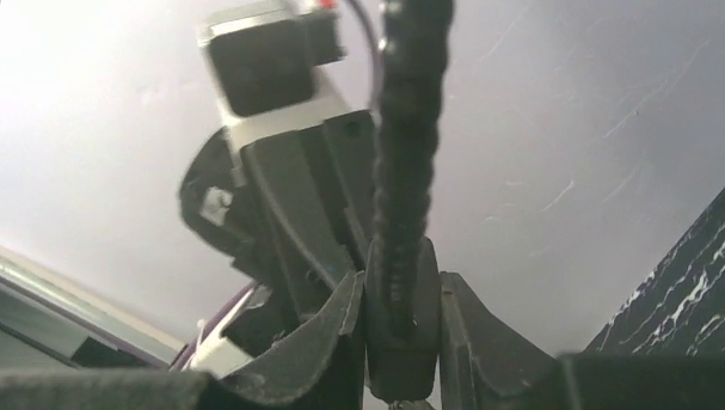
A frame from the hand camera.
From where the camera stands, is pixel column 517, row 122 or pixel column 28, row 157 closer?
Pretty sure it's pixel column 517, row 122.

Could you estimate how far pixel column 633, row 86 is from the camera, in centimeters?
The depth is 62.4 cm.

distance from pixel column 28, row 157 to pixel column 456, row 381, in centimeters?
The distance is about 90.8 cm.

